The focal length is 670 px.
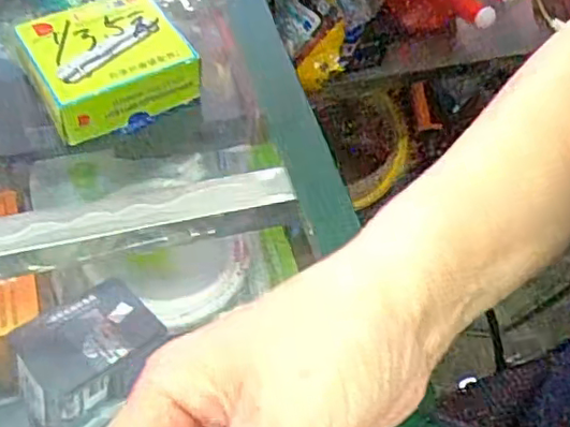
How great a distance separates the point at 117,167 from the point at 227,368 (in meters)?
0.596

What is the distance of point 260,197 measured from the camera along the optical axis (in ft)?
1.471

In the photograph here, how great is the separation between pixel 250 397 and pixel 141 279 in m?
0.498

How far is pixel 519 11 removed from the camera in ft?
3.301

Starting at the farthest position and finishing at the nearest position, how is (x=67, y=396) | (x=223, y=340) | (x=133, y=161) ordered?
1. (x=133, y=161)
2. (x=67, y=396)
3. (x=223, y=340)

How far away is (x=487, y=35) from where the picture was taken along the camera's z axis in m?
1.013

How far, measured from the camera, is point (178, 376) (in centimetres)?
18.6

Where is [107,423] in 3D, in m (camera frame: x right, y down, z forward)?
(-0.143, 0.170, 0.533)

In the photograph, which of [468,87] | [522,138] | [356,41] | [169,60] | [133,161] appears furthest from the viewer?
[468,87]

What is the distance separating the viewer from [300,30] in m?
0.913

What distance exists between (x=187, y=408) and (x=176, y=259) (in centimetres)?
48.2

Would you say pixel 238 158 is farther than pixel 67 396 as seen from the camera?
Yes

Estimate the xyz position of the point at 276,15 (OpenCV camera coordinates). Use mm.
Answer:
(-12, -260, 888)

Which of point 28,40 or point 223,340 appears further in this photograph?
point 28,40

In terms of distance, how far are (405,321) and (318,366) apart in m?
0.030

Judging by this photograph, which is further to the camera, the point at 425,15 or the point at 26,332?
the point at 425,15

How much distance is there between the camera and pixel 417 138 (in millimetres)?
1165

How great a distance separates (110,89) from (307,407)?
1.067 feet

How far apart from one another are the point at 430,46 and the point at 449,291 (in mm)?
834

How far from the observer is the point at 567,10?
105.0 cm

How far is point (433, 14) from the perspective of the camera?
954mm

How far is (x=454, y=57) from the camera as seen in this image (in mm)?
1024

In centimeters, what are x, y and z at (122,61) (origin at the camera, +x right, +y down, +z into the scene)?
(-11.2, -10.4, 46.0)
